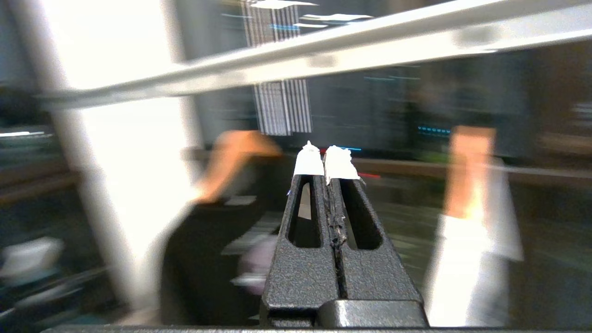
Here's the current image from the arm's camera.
[request] i need the depth for the spot at pixel <277, 204>
[reply] ~71.5 centimeters.
[request] Measure the straight-line distance from the spot at pixel <250, 313> to the spot at pixel <199, 222>.
[reply] ~23.8 centimeters.
[request] What's the depth to the spot at pixel <250, 313>?
[reply] ~64.3 centimeters.
[request] I'd like to know the distance between the spot at pixel <268, 206> and the spot at pixel <250, 165>.
[reply] ~10.8 centimeters.
[request] Distance of the spot at pixel <247, 299> from the lens?
[reply] ~64.1 centimeters.
[request] Estimate, in the real 3D scene, the distance from the spot at pixel <252, 158> to the spot at pixel <277, 204>.
[reply] ~12.6 centimeters.
